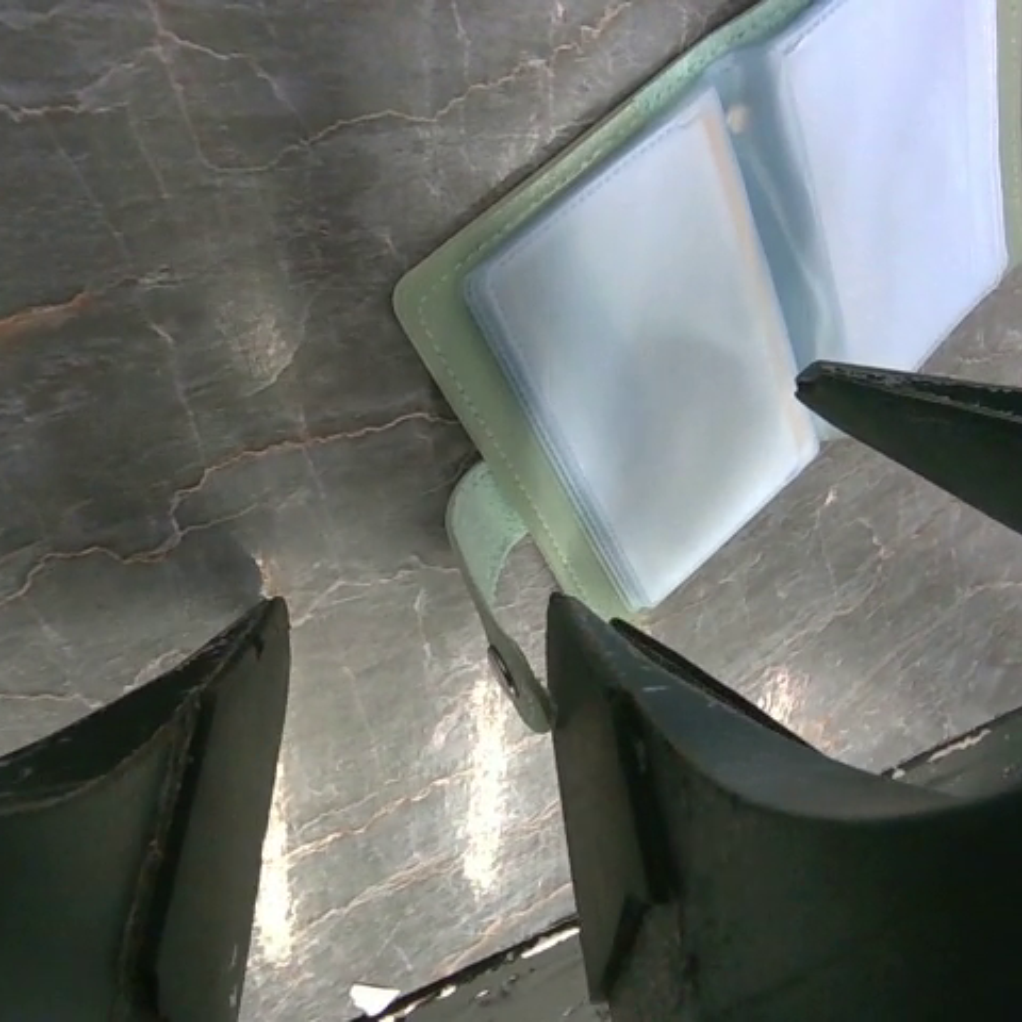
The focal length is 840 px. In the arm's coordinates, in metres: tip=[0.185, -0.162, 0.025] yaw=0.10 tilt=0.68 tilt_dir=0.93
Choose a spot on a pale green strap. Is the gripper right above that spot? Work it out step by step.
Pale green strap: pixel (486, 526)
Going straight down, the gripper lands at: (370, 583)
Offset right in the picture: about 0.026 m
Offset up in the picture: about 0.006 m
Picture right, in the arm's axes = (cos(yaw), sin(yaw)) = (cos(0.10), sin(0.10)) = (0.995, 0.100)
Picture up, in the arm's axes = (-sin(yaw), cos(yaw)) = (-0.100, 0.995)
Move = offset right * picture right + offset up * picture up = 0.026 * (0.995, 0.100) + 0.006 * (-0.100, 0.995) = (0.025, 0.009) m
Target = tip + move = (0.185, -0.162) + (0.025, 0.009) = (0.210, -0.153) m
Distance to move = sqrt(0.025^2 + 0.009^2) = 0.027 m
Lined up (within 0.02 m)? 0.027 >= 0.02, so no
